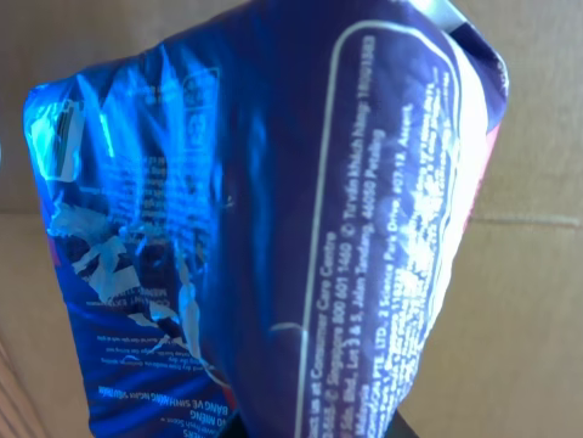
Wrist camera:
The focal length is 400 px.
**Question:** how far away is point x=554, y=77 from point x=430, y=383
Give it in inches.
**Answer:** 9.3 inches

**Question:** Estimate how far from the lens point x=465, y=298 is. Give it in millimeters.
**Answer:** 264 millimeters

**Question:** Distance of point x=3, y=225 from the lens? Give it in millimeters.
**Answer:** 254 millimeters

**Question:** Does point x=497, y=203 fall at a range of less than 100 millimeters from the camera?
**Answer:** no

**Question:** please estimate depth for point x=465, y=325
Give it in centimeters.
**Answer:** 27.6 centimeters

